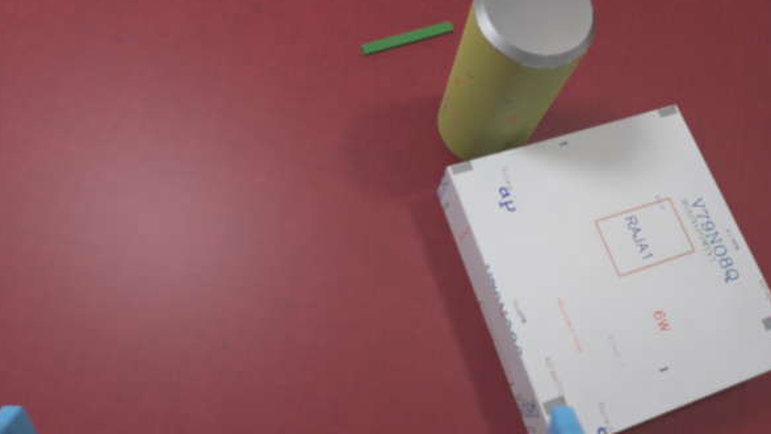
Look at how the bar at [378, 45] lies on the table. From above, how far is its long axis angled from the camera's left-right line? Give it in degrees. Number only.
21
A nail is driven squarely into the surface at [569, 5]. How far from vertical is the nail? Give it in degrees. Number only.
0
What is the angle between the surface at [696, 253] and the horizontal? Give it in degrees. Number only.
0
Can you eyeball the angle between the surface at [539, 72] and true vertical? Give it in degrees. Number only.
1
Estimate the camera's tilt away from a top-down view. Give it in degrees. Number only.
21
